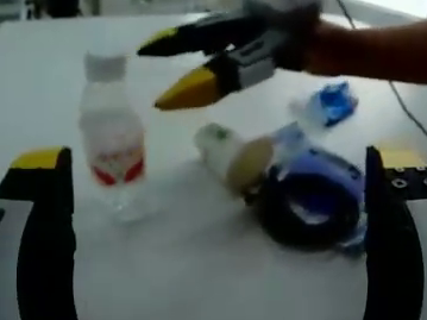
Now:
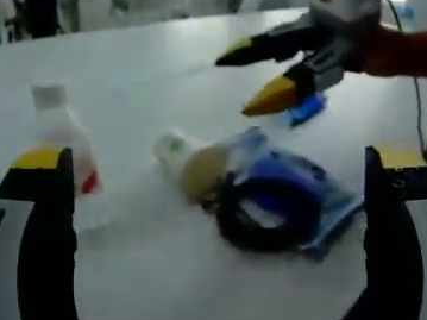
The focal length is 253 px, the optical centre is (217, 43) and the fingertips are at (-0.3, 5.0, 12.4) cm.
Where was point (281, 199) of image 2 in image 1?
[322, 196]
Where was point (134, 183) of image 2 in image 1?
[177, 173]
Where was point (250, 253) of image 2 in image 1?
[292, 250]
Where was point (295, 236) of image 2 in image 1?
[336, 233]
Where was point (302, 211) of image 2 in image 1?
[343, 209]
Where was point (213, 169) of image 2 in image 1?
[259, 163]
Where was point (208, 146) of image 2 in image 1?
[255, 140]
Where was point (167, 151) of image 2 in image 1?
[211, 142]
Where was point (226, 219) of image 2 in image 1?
[269, 214]
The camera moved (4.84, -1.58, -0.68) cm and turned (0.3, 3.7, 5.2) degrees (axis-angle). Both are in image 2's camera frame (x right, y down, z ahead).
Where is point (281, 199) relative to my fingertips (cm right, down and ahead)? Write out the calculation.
Match in image 1: (322, 196)
Lens distortion: too large to triangulate
Depth ≈ 25.7 cm
Right of the camera ≈ 7.7 cm
Down from the camera ≈ 18.9 cm
From the fingertips = (right, down, depth) − fingertips = (7.7, 18.9, 25.7) − (-0.3, 5.0, 12.4) = (8.0, 13.9, 13.3) cm
Would closing now pinch that exact spot? no
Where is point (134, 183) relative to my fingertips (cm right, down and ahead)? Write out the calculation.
Match in image 1: (177, 173)
Lens distortion: too large to triangulate
Depth ≈ 28.2 cm
Right of the camera ≈ -10.8 cm
Down from the camera ≈ 18.4 cm
From the fingertips = (right, down, depth) − fingertips = (-10.8, 18.4, 28.2) − (-0.3, 5.0, 12.4) = (-10.5, 13.4, 15.8) cm
Would closing now pinch that exact spot? no
